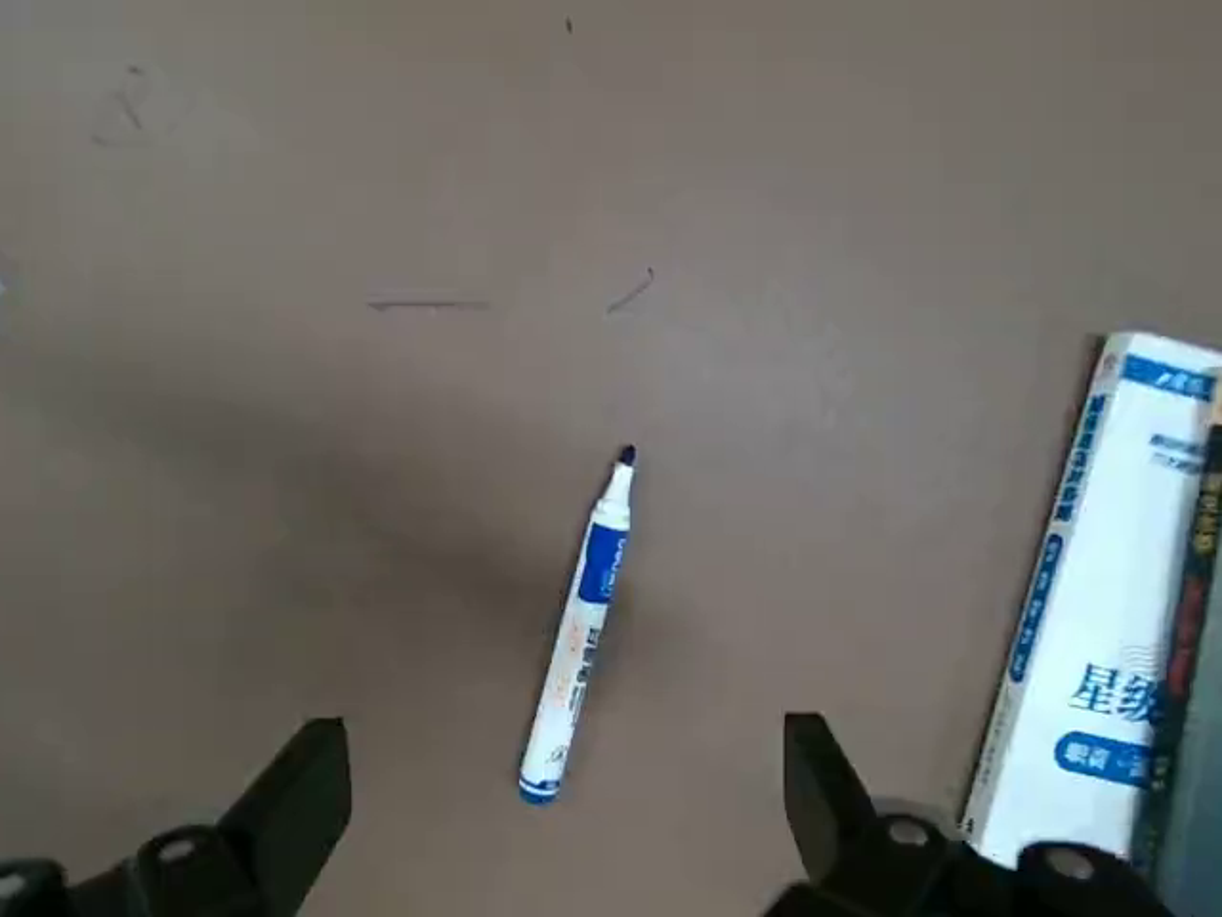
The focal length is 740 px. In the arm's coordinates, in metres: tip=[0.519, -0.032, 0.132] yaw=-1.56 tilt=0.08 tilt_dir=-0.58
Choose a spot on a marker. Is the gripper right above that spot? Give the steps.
Marker: at (604, 543)
Spot straight below the gripper: (578, 596)
Gap right in the image: about 0.010 m
Gap up in the image: about 0.019 m
Image right, in the arm's axes = (cos(yaw), sin(yaw)) = (cos(-1.56), sin(-1.56)) = (0.011, -1.000)
Image up, in the arm's axes = (-sin(yaw), cos(yaw)) = (1.000, 0.011)
Move = gap right * image right + gap up * image up = 0.010 * (0.011, -1.000) + 0.019 * (1.000, 0.011) = (0.019, -0.010) m
Target = tip + move = (0.519, -0.032) + (0.019, -0.010) = (0.538, -0.042) m
Length of the move = sqrt(0.019^2 + (-0.010)^2) = 0.021 m
Lined up (within 0.02 m)? 0.021 >= 0.02, so no
